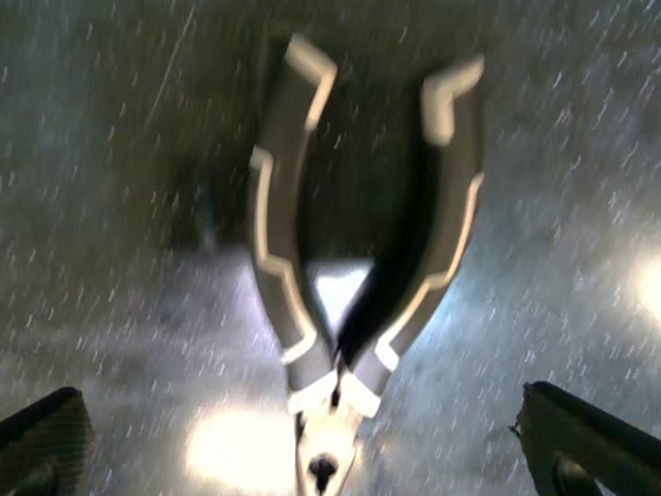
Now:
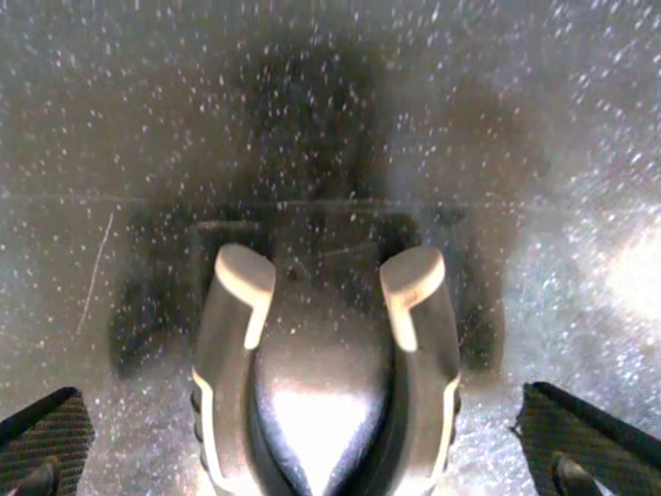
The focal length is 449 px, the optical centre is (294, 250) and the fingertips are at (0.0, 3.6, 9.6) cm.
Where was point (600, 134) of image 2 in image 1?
out of view
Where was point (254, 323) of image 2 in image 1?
[316, 102]
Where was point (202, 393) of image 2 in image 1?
[261, 168]
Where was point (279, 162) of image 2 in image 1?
out of view
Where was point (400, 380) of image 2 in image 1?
[428, 191]
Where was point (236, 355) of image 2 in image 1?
[298, 132]
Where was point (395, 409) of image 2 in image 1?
[419, 221]
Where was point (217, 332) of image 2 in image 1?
[284, 104]
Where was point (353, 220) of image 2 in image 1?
[405, 33]
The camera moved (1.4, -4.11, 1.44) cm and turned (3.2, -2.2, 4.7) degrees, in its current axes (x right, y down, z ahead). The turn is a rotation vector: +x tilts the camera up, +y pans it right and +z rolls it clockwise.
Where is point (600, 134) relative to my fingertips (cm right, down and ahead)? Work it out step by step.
In image 1: out of view, so can't triangulate
Depth by eye ≈ 8.8 cm
Right of the camera = (x − centre x) × depth ÷ focal length = (600 − 294) × 8.8 ÷ 449 = 6.0 cm
Down from the camera = (y − centre y) × depth ÷ focal length = (134 − 250) × 8.8 ÷ 449 = -2.3 cm
Offset = (right, down, depth) − fingertips = (6.0, -2.3, 8.8) − (0.0, 3.6, 9.6) = (6.0, -5.9, -0.8) cm
Between the fingers? no
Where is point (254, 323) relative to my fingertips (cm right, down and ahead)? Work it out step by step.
In image 1: (316, 102)
Lens distortion: small
With the camera's turn undone = (316, 102) rotated by (-3.2, 2.2, -4.7) degrees = (322, 127)
Disparity in y = 127 − 323 = -196 px
Pixels from centre = 127 − 250 = -123 px
Depth = (focal length × move down − pixels from centre × move ahead) ÷ disparity = (449 × (-4.11) − (-123) × 1.44) ÷ (-196) = (-1845.39 − (-177.12)) ÷ (-196) = -1668.27 ÷ (-196) = 8.5 cm
Right of the camera = (x − centre x) × depth ÷ focal length = (254 − 294) × 8.5 ÷ 449 = -0.8 cm
Down from the camera = (y − centre y) × depth ÷ focal length = (323 − 250) × 8.5 ÷ 449 = 1.4 cm
Offset = (right, down, depth) − fingertips = (-0.8, 1.4, 8.5) − (0.0, 3.6, 9.6) = (-0.8, -2.2, -1.1) cm
Between the fingers? no
